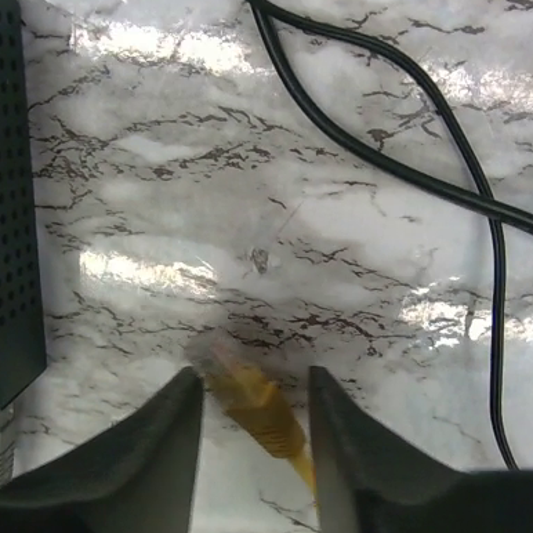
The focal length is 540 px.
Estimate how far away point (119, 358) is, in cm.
15.8
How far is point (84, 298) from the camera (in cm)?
15.2
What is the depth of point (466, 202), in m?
0.125
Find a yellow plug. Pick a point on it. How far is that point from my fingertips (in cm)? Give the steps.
Where the fingertips would meet: at (253, 380), depth ≈ 14.9 cm
Yellow plug: at (252, 401), depth ≈ 14.7 cm
Ahead = object depth - fingertip depth = 14.7 - 14.9 = -0.2 cm
Right of the fingertips ≈ 0.0 cm
Down from the fingertips ≈ 0.6 cm
Straight-line distance = √(ahead² + right² + down²) = √((-0.2)² + 0.0² + 0.6²) = 0.6 cm
